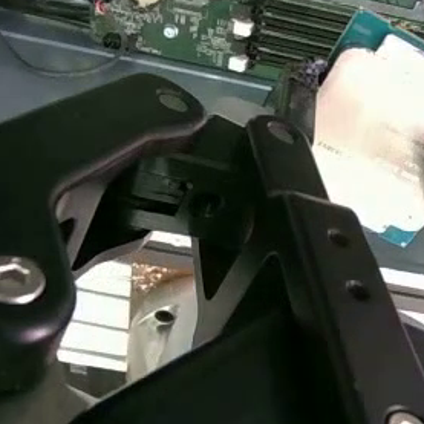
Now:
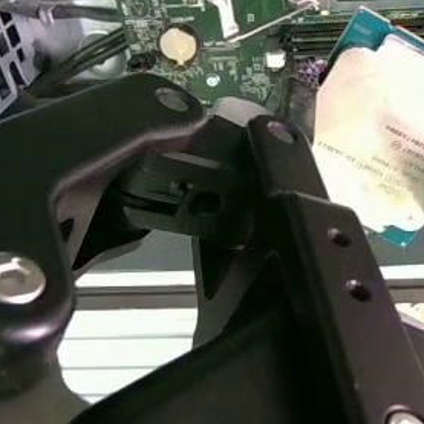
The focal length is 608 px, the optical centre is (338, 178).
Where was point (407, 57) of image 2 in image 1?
moved
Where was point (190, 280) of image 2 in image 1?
hidden
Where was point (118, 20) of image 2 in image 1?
out of view
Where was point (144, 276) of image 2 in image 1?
hidden
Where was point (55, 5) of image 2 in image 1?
out of view
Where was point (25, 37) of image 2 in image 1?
out of view
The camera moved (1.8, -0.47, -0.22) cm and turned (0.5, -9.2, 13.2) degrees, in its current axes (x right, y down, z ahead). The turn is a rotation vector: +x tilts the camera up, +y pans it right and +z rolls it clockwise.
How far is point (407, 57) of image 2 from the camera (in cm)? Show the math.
Match in image 1: it moved, so can't triangulate
Estimated depth ≈ 13.6 cm
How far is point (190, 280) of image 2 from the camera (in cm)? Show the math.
Match in image 1: hidden, so can't triangulate
Estimated depth ≈ 22.8 cm
